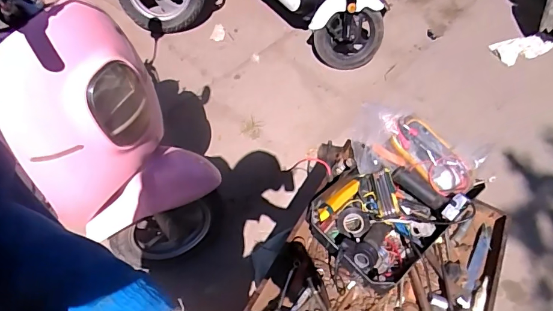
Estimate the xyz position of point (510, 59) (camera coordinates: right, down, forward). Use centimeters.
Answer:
(122.6, -50.3, 217.4)

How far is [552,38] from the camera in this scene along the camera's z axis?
7.301ft

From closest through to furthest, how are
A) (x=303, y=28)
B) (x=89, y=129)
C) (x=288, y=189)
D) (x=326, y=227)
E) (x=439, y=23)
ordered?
(x=326, y=227)
(x=89, y=129)
(x=288, y=189)
(x=303, y=28)
(x=439, y=23)

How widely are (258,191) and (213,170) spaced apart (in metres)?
0.383

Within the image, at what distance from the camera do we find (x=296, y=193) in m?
1.673

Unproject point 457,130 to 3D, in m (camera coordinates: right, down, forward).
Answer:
(0.836, -0.115, 1.911)

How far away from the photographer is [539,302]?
145.4cm

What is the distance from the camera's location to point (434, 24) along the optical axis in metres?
2.356

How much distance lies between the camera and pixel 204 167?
4.291 feet

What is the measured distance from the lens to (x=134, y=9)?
1950mm

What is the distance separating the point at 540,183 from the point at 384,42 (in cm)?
104.6

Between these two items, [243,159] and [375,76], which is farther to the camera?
[375,76]

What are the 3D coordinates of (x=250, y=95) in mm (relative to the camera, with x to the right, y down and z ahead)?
(-120, -284, 1945)

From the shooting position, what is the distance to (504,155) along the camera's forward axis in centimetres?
182.9

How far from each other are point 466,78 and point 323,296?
173.9cm

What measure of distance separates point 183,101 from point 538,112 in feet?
5.458

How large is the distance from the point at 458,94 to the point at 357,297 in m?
1.579

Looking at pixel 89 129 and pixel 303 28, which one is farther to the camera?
pixel 303 28

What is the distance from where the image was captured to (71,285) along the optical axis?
0.300m

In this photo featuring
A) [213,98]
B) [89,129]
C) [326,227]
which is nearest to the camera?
[326,227]

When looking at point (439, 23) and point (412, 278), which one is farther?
point (439, 23)

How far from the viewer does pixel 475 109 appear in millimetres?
1971

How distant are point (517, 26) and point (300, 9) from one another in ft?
4.203
